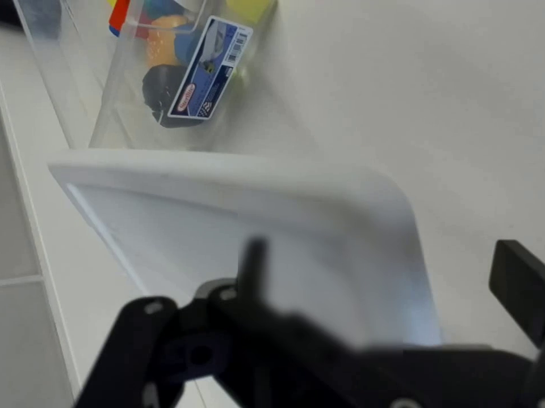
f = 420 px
From where this photo was taken, how far away is point 452,194?
around 0.226 m
From where this photo was taken, how far away is point 1,98?
around 0.608 m
From where this photo was taken, how far away is point 508,115?
around 0.203 m
From where this photo was taken, how far away is point 282,127?
around 0.333 m
From where this photo was taken, how far away is point 290,330?
around 0.092 m
From where this photo was taken, how far away is point 453,217?
around 0.226 m
Let me know the depth of point 362,63.
around 0.271 m
